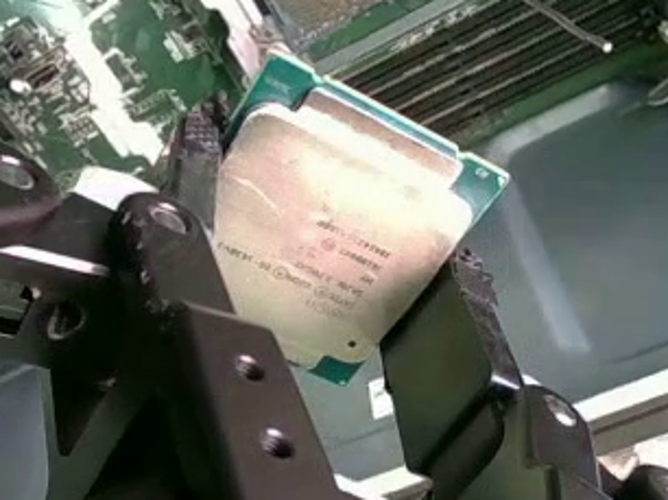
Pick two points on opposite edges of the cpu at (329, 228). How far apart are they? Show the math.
Real size ≈ 4.1 cm
Endpoints: (219, 168), (428, 283)
Apparent size = √((428 - 219)² + (283 - 168)²) = 239 px
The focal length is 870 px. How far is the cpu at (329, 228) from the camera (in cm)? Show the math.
Depth = focal length · real size / apparent size = 870 · 4.1 / 239 = 14.9 cm
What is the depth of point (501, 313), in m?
0.25
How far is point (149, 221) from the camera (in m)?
0.11
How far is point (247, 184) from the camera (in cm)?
14.1
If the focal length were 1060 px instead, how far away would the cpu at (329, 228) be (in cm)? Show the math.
Depth = focal length · real size / apparent size = 1060 · 4.1 / 239 = 18.2 cm
